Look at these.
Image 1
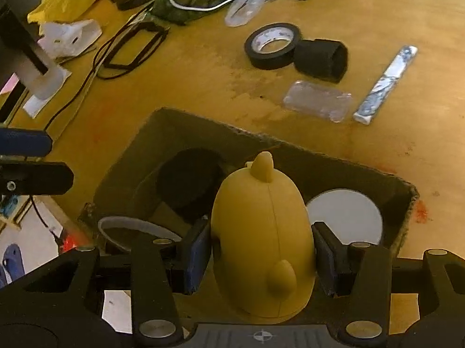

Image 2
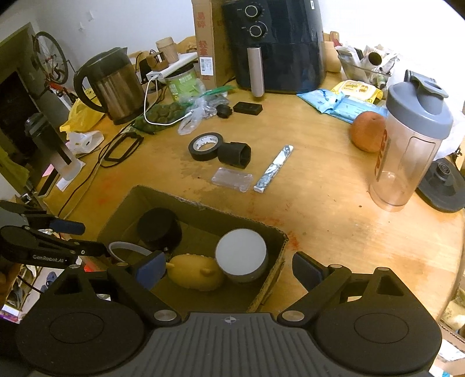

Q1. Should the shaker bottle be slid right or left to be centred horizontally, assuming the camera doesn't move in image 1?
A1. right

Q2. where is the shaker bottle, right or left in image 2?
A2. left

